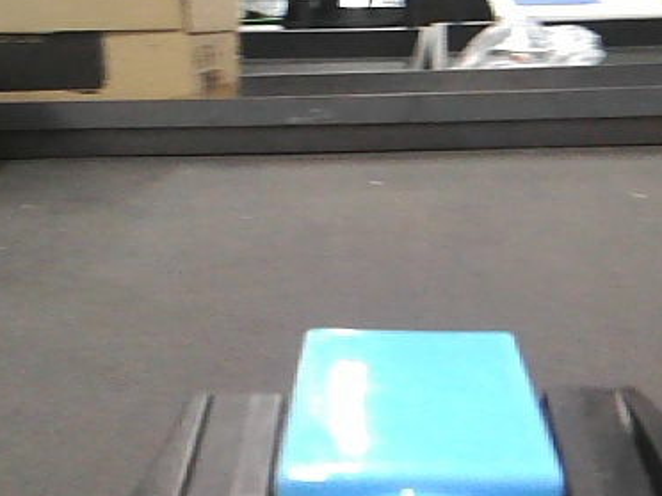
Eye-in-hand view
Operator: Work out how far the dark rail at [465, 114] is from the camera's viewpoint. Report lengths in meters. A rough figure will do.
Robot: 1.07
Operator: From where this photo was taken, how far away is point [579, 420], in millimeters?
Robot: 98
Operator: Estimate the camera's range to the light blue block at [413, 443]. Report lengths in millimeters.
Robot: 91
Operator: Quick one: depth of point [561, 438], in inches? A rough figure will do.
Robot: 4
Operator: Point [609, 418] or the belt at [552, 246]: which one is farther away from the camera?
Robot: belt at [552, 246]
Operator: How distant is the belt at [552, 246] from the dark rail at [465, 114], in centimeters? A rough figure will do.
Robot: 29
